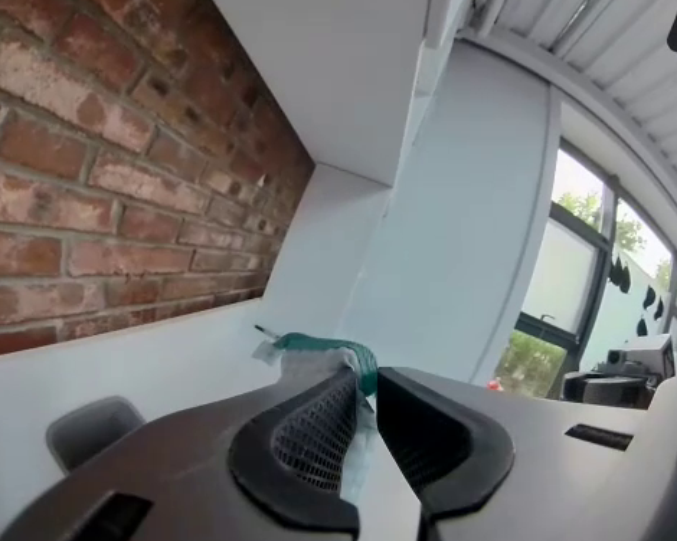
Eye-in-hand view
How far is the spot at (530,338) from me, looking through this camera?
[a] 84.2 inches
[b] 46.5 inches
[b]

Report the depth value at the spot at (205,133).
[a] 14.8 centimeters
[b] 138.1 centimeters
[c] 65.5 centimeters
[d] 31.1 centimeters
[d]

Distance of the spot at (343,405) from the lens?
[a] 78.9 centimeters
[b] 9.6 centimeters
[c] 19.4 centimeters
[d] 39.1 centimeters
[b]

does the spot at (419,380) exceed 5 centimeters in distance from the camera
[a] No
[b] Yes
[b]

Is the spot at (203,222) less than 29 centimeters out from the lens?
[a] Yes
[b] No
[b]

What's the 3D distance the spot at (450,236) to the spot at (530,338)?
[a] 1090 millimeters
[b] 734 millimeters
[a]

